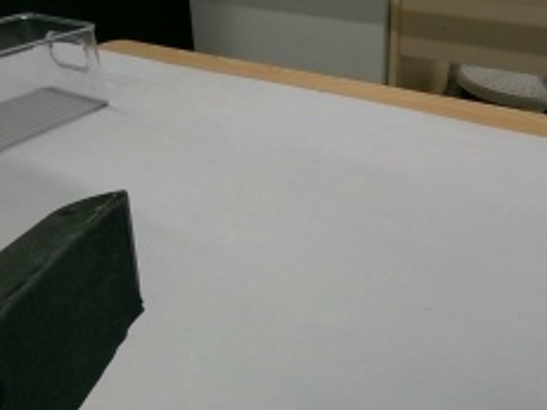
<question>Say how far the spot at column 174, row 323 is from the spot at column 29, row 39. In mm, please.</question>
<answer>363 mm</answer>
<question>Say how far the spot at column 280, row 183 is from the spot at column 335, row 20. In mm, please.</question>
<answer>1335 mm</answer>
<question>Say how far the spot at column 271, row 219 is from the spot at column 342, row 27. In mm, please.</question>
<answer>1369 mm</answer>
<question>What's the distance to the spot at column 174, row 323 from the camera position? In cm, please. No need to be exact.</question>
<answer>25 cm</answer>
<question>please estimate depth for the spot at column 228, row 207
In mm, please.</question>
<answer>334 mm</answer>
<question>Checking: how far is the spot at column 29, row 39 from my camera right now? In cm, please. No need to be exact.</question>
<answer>49 cm</answer>
